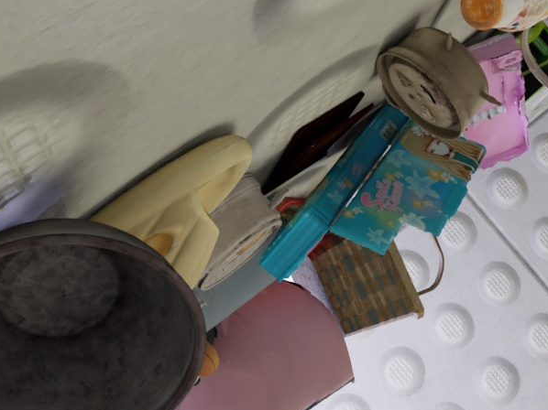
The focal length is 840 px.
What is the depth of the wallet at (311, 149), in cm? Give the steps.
Edges: (261, 186), (375, 104)
True span ~ 12.8 cm
Span in pixels = sqrt((375 - 261)**2 + (186 - 104)**2) = 140 px
Distance = focal length * true span / span in pixels = 840 * 12.8 / 140 = 76.8 cm
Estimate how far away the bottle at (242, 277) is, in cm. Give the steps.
Edges: (197, 295), (281, 231)
True span ~ 10.5 cm
Span in pixels = sqrt((281 - 197)**2 + (295 - 231)**2) = 106 px
Distance = focal length * true span / span in pixels = 840 * 10.5 / 106 = 83.2 cm
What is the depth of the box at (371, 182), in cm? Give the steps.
Edges: (411, 120), (278, 280)
True span ~ 20.0 cm
Span in pixels = sqrt((411 - 278)**2 + (280 - 120)**2) = 208 px
Distance = focal length * true span / span in pixels = 840 * 20.0 / 208 = 80.8 cm
